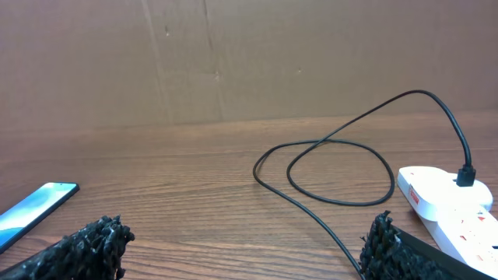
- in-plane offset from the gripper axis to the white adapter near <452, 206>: right 21.6 centimeters; down 10.3 centimeters
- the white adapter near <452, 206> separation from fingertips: 27.7 centimeters
